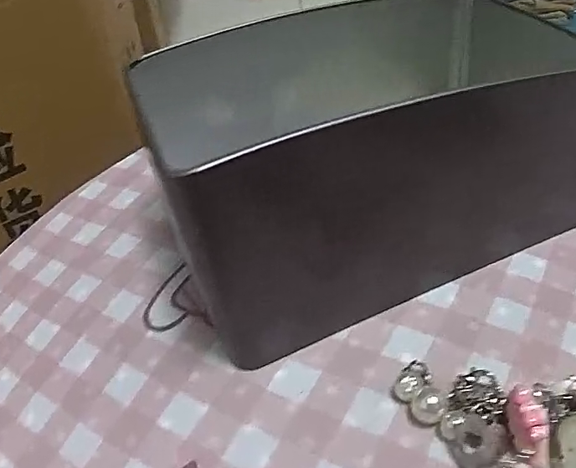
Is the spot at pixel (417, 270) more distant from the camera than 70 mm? Yes
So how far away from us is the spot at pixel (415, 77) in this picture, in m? 0.223 m
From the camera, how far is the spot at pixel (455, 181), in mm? 136 mm
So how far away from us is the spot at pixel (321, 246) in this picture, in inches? 5.2 in
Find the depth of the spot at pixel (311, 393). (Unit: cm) 13.9 cm
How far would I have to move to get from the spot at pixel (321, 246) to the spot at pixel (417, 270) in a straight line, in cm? 3.8 cm
